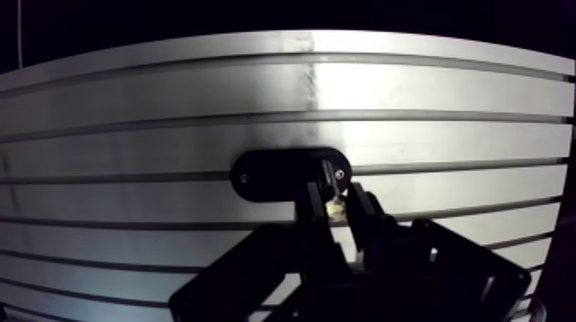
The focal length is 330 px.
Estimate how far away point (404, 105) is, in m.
0.274
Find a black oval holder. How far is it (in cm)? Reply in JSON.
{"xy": [268, 174], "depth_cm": 28.0}
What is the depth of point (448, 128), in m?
0.279
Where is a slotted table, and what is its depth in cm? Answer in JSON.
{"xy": [428, 93], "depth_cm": 27.1}
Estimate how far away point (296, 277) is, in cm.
31.7
